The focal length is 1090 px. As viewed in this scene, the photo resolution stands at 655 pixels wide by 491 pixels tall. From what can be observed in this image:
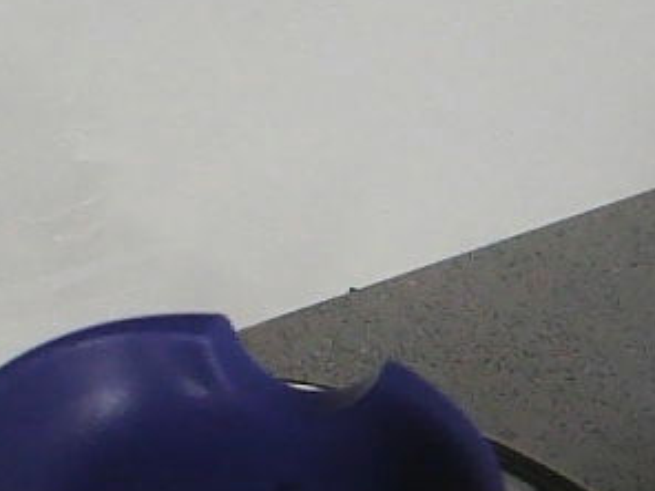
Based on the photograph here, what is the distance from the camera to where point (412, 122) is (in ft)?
1.626

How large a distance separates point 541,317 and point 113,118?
0.748ft

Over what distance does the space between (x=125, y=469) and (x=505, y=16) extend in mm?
413

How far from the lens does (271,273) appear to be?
0.486m

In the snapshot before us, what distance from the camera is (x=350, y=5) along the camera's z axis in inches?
17.36

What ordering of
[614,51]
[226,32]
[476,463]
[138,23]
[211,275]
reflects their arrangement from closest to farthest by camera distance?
[476,463], [138,23], [226,32], [211,275], [614,51]

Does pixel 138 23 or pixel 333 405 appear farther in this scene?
pixel 138 23

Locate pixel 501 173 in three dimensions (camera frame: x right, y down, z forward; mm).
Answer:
(86, -36, 552)

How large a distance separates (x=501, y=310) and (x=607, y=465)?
0.344ft

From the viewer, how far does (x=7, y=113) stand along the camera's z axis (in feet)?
1.208

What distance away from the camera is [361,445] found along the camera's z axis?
122 millimetres

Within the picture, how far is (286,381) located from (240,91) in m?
0.307

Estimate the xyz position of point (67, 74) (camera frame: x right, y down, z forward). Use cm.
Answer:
(-9.1, -6.0, 37.6)

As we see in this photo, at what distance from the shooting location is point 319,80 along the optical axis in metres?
0.450

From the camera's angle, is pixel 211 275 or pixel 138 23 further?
pixel 211 275

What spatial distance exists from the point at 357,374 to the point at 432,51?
14.4 centimetres

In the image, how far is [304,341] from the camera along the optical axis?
48.0cm

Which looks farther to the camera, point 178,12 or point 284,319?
point 284,319

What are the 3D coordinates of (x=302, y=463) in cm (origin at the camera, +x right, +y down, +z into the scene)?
(-0.3, 2.4, 12.2)

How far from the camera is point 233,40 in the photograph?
0.413m

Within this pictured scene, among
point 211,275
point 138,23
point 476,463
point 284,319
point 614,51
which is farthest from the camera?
point 614,51

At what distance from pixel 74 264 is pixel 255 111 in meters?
0.094

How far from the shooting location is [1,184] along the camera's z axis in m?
0.379
